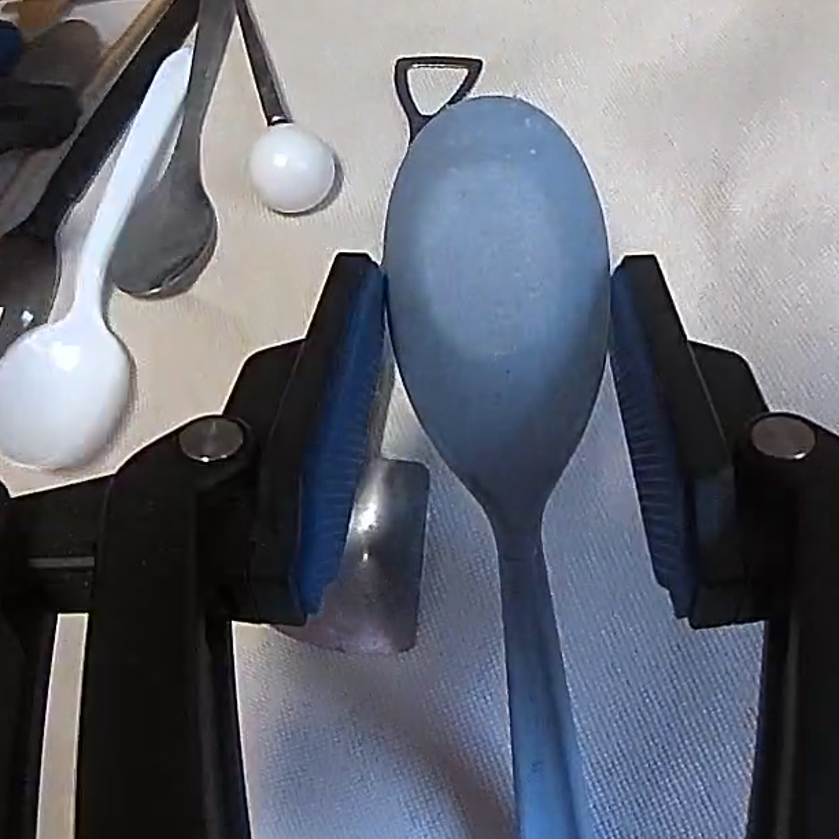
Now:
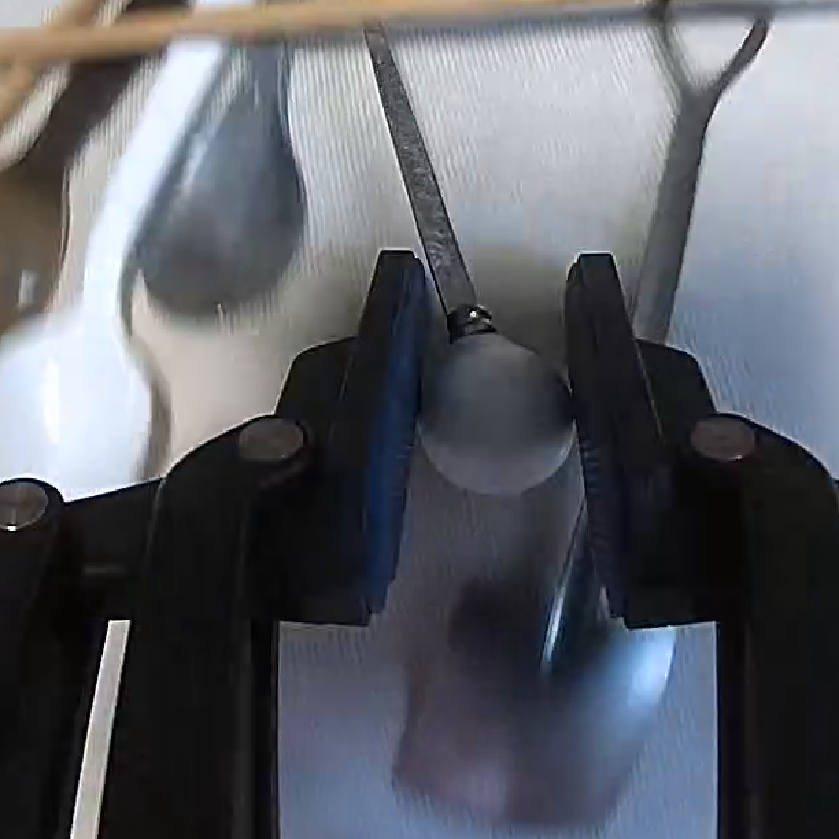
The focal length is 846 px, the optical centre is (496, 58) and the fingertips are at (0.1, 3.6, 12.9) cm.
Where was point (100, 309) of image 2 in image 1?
[87, 317]
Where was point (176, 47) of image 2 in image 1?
[127, 142]
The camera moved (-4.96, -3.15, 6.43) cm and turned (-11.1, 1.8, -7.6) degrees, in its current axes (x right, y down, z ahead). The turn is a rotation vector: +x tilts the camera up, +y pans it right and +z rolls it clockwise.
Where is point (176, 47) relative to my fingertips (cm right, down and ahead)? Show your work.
Match in image 1: (127, 142)
Lens distortion: large, but it mostly cancels out here
Corrected for the turn = (127, 142) rotated by (11.1, -1.8, 7.6) degrees = (96, -74)
Disparity in y = -74 − 47 = -121 px
Pixels from centre = -74 − 58 = -132 px
Depth = (focal length × move down − pixels from centre × move ahead) ÷ disparity = (846 × (-3.15) − (-132) × 6.43) ÷ (-121) = (-2664.9 − (-848.76)) ÷ (-121) = -1816.14 ÷ (-121) = 15.0 cm
Right of the camera ≈ -6.0 cm
Down from the camera ≈ -0.2 cm
Offset = (right, down, depth) − fingertips = (-6.0, -0.2, 15.0) − (0.1, 3.6, 12.9) = (-6.1, -3.8, 2.1) cm
If I closed now, would that point be between the fingertips? no
